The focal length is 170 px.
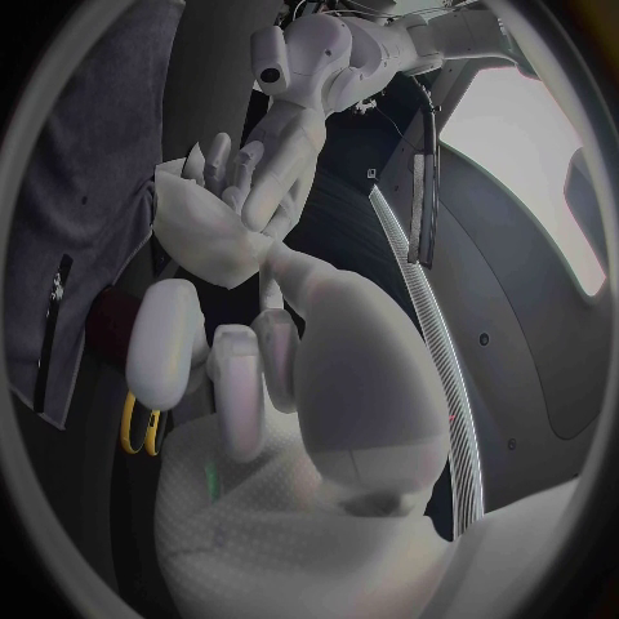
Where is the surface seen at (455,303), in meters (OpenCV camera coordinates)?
(1.123, -0.035, 0.999)

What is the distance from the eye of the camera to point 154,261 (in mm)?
245

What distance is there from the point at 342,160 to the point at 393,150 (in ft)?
2.376

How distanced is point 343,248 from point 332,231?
0.154 m

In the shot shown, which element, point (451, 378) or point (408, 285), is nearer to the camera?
point (451, 378)

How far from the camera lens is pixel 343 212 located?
1.587m

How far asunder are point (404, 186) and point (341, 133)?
3.049ft

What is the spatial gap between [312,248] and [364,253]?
50.0 cm

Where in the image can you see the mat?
[90,155]

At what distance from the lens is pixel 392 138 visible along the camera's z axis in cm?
166.0

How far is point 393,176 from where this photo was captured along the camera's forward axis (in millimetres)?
1721

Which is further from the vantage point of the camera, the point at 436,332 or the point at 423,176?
the point at 436,332

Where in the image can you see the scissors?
(136, 427)

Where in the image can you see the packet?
[117, 316]

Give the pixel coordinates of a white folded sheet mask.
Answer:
[206, 246]

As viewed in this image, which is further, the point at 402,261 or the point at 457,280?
the point at 402,261

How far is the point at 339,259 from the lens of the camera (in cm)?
122.7

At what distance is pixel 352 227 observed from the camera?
151.4 cm

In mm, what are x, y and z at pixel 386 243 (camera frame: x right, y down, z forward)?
(856, -560, 1655)

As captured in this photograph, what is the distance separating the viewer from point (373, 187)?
6.749ft

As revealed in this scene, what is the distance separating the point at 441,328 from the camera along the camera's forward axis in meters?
1.061
